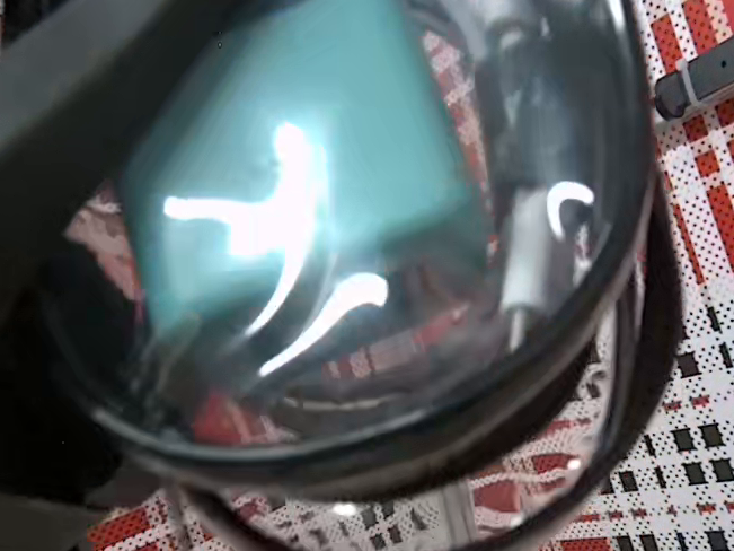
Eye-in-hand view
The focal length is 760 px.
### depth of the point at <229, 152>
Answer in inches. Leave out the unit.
3.6

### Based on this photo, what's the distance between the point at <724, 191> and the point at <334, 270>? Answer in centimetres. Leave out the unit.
64.2

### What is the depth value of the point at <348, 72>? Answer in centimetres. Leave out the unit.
9.1

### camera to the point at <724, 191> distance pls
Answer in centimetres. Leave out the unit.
64.2

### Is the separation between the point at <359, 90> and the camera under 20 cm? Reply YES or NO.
YES

